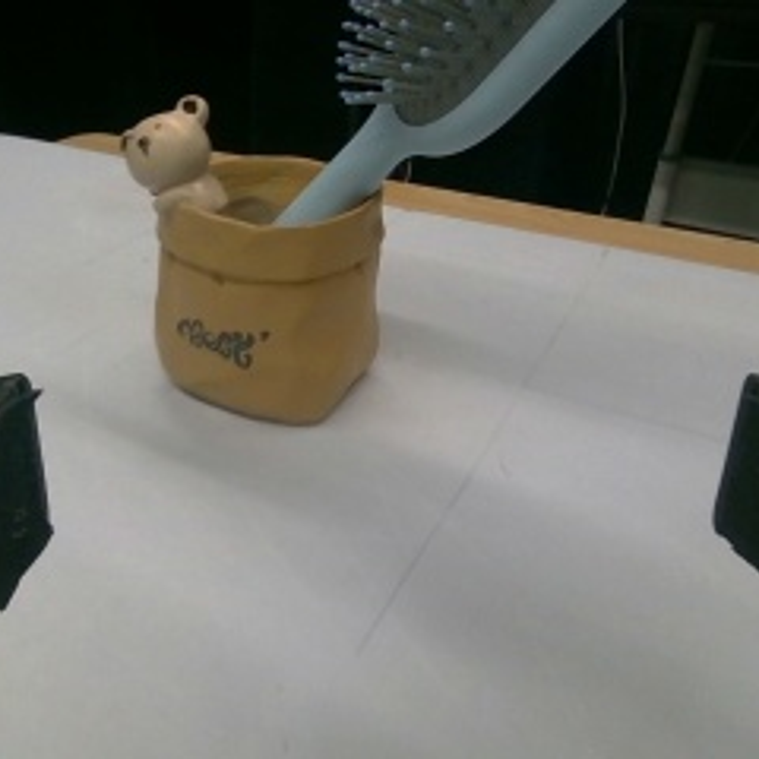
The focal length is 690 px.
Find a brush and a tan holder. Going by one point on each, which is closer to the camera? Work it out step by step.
Brush: pixel (447, 61), depth ≈ 17.5 cm
Tan holder: pixel (264, 302), depth ≈ 22.1 cm
Compare the depths: 17.5 < 22.1
Closer to the camera: brush
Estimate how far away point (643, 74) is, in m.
1.412
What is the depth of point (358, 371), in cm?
25.6
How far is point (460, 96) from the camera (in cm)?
17.6
